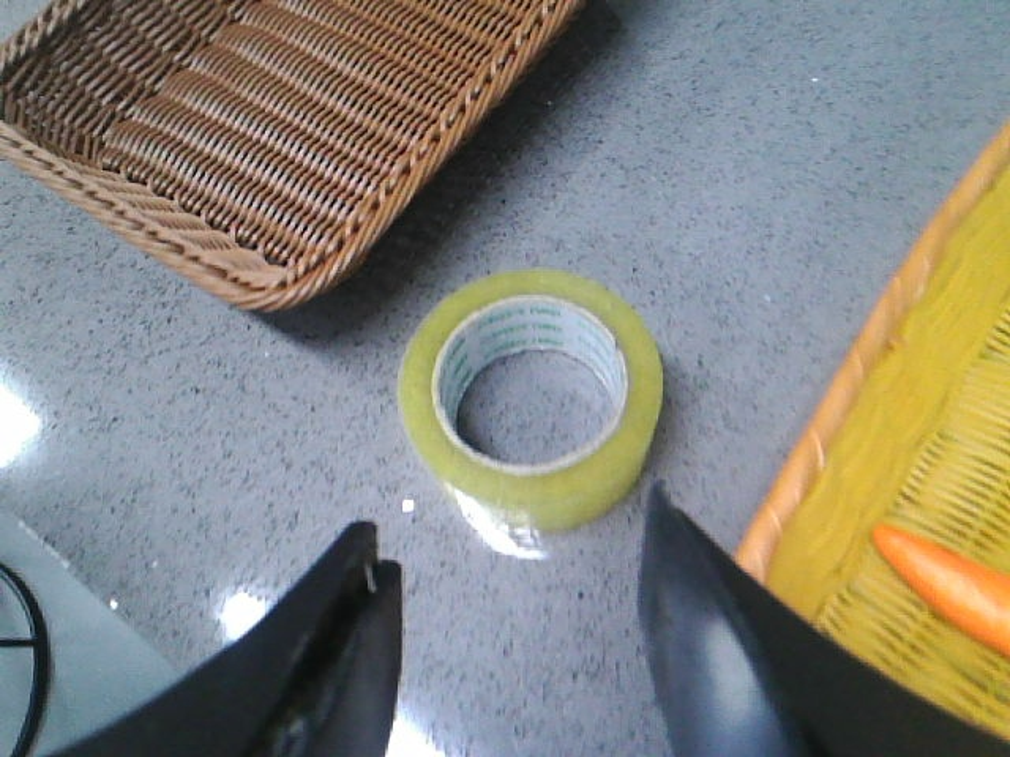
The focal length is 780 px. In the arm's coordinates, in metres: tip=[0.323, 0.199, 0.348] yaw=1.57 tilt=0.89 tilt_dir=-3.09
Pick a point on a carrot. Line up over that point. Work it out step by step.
Carrot: at (966, 592)
Where the gripper would land: (563, 726)
Gap right in the image ≈ 0.146 m
Gap up in the image ≈ 0.036 m
Image right, in the arm's axes = (cos(yaw), sin(yaw)) = (cos(1.57), sin(1.57)) = (0.001, 1.000)
Image up, in the arm's axes = (-sin(yaw), cos(yaw)) = (-1.000, 0.001)
Move = gap right × image right + gap up × image up = 0.146 × (0.001, 1.000) + 0.036 × (-1.000, 0.001) = (-0.036, 0.146) m
Target = tip + move = (0.323, 0.199) + (-0.036, 0.146) = (0.287, 0.345) m
Length of the move = √((-0.036)² + 0.146²) = 0.150 m
Lined up already (within 0.02 m)? 0.150 ≥ 0.02, so no
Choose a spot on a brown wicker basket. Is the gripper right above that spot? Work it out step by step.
Brown wicker basket: at (246, 137)
Where the gripper would land: (563, 726)
Gap right in the image ≈ -0.160 m
Gap up in the image ≈ 0.302 m
Image right, in the arm's axes = (cos(yaw), sin(yaw)) = (cos(1.57), sin(1.57)) = (0.001, 1.000)
Image up, in the arm's axes = (-sin(yaw), cos(yaw)) = (-1.000, 0.001)
Move = gap right × image right + gap up × image up = -0.160 × (0.001, 1.000) + 0.302 × (-1.000, 0.001) = (-0.302, -0.160) m
Target = tip + move = (0.323, 0.199) + (-0.302, -0.160) = (0.021, 0.039) m
Length of the move = √((-0.302)² + (-0.160)²) = 0.342 m
Lined up (within 0.02 m)? 0.342 ≥ 0.02, so no
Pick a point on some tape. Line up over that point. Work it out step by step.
Tape: at (521, 311)
Where the gripper would land: (563, 726)
Gap right in the image ≈ -0.008 m
Gap up in the image ≈ 0.164 m
Image right, in the arm's axes = (cos(yaw), sin(yaw)) = (cos(1.57), sin(1.57)) = (0.001, 1.000)
Image up, in the arm's axes = (-sin(yaw), cos(yaw)) = (-1.000, 0.001)
Move = gap right × image right + gap up × image up = -0.008 × (0.001, 1.000) + 0.164 × (-1.000, 0.001) = (-0.164, -0.008) m
Target = tip + move = (0.323, 0.199) + (-0.164, -0.008) = (0.159, 0.191) m
Length of the move = √((-0.164)² + (-0.008)²) = 0.164 m
Lined up already (within 0.02 m)? 0.164 ≥ 0.02, so no
